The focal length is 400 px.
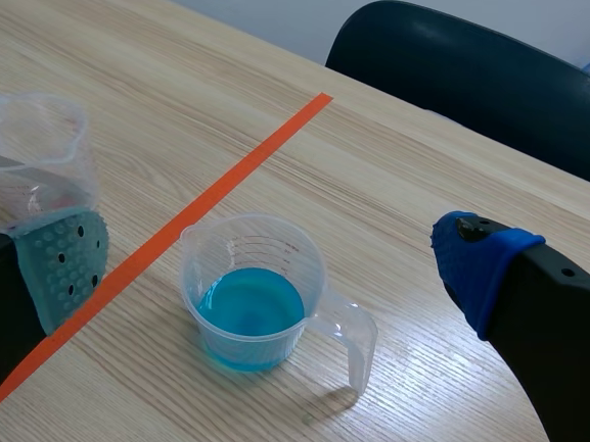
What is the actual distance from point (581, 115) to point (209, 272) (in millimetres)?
518

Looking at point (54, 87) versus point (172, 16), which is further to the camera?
point (172, 16)

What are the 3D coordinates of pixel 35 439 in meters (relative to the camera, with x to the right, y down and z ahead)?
(-0.166, 0.140, 0.260)

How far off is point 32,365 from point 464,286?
307 mm

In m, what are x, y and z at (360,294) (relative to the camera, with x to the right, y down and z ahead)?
(0.058, 0.065, 0.352)

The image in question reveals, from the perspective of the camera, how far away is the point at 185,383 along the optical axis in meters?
0.29

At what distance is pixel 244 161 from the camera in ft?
1.45

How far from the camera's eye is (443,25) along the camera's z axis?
1.890ft

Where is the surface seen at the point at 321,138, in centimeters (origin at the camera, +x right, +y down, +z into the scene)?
(3.2, -10.0, 48.0)

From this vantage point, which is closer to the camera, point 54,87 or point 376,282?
point 376,282

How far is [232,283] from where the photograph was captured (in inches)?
12.71

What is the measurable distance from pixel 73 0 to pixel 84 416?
62.7cm

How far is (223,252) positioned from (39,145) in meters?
0.23

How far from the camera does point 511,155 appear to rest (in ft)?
1.64

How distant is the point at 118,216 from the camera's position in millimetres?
376

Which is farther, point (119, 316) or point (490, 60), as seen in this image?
point (490, 60)

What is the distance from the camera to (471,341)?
33.4 cm

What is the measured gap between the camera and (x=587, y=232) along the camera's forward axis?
1.409ft

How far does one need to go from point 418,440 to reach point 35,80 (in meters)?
0.56

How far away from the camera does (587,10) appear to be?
140.2cm

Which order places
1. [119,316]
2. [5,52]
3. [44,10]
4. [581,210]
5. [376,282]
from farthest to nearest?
1. [44,10]
2. [5,52]
3. [581,210]
4. [376,282]
5. [119,316]

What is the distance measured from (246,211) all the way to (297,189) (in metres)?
0.06

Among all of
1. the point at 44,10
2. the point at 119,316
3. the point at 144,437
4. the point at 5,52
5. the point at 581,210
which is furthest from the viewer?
the point at 44,10
